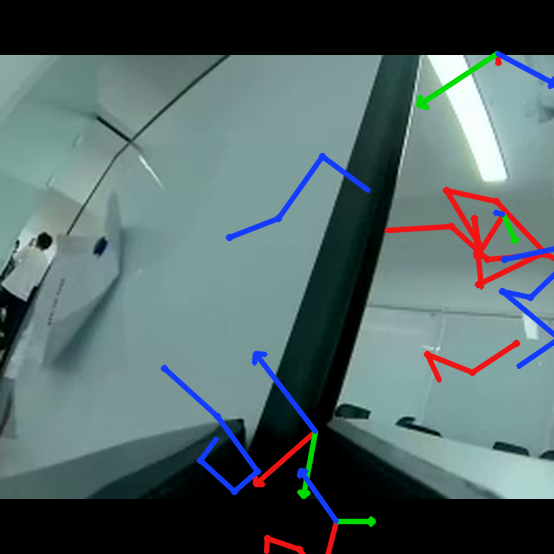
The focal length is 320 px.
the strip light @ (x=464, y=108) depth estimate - 1.5 m.
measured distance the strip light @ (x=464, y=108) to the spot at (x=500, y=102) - 0.7 m.
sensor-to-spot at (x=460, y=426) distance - 2.4 m.
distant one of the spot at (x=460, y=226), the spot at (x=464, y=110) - The spot at (x=460, y=226).
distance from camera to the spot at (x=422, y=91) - 2.1 m.
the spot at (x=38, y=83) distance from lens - 1.1 m.
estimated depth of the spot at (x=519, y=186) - 2.4 m.
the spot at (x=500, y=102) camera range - 1.8 m.
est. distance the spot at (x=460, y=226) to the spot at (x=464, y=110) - 1.9 m.
